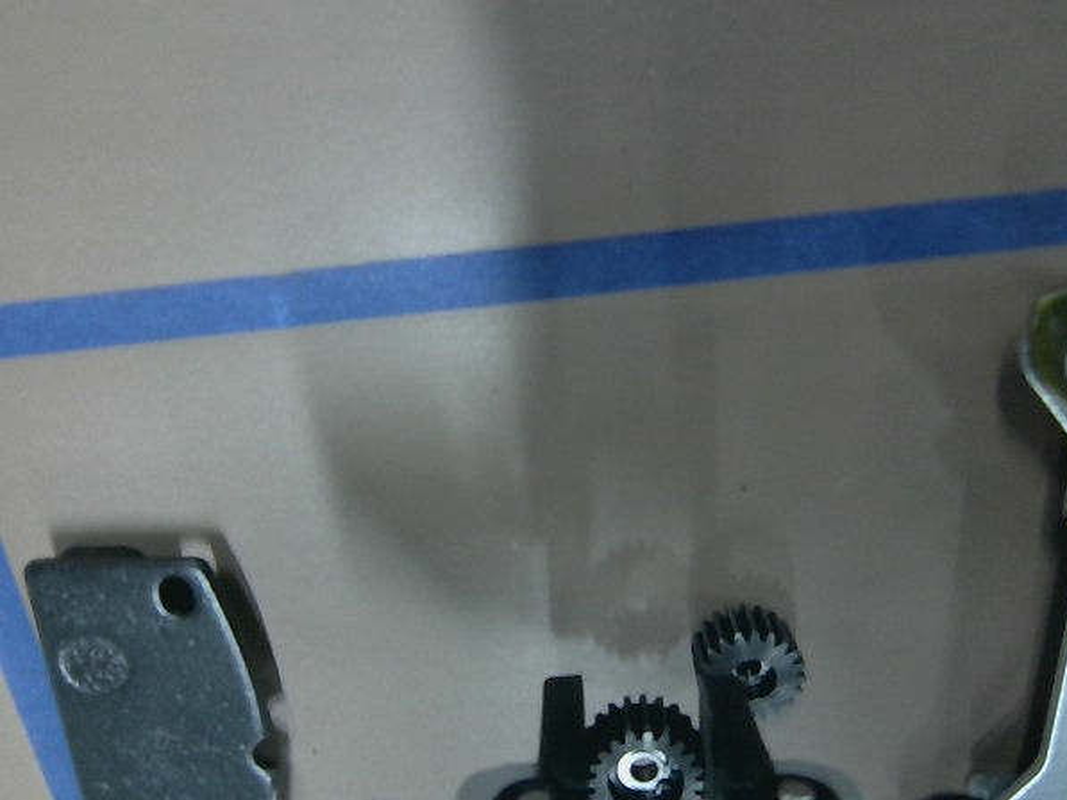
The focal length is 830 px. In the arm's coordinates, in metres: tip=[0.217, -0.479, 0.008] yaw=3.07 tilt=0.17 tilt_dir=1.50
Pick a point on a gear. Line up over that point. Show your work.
Gear: pixel (646, 781)
Spot straight below the gripper: (635, 677)
Offset right in the image ≈ -0.001 m
Offset up in the image ≈ 0.007 m, ignoring height (the point only appears below the landing spot because of the viewpoint)
Image right, in the arm's axes = (cos(yaw), sin(yaw)) = (cos(3.07), sin(3.07)) = (-0.997, 0.072)
Image up, in the arm's axes = (-sin(yaw), cos(yaw)) = (-0.072, -0.997)
Move = offset right × image right + offset up × image up = -0.001 × (-0.997, 0.072) + 0.007 × (-0.072, -0.997) = (0.000, -0.007) m
New position = tip + move = (0.217, -0.479) + (0.000, -0.007) = (0.217, -0.486) m
Distance to move = √(0.000² + (-0.007)²) = 0.007 m
Lined up to begin with (within 0.02 m)? 0.007 < 0.02, so yes
